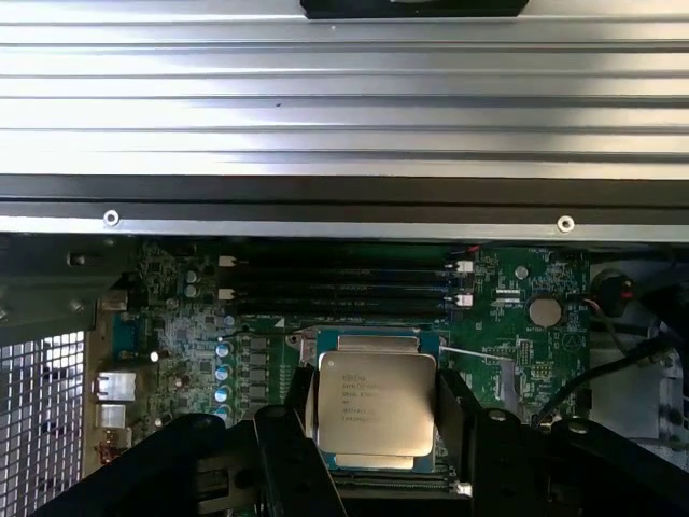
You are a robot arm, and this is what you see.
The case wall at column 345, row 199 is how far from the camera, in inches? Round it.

5 in

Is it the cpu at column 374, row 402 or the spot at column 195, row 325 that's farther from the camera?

the spot at column 195, row 325

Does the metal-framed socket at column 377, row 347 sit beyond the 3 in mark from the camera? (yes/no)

yes

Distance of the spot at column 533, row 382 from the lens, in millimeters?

270 mm

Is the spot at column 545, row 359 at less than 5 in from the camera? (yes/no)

no

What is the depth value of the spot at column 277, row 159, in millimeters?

306 mm

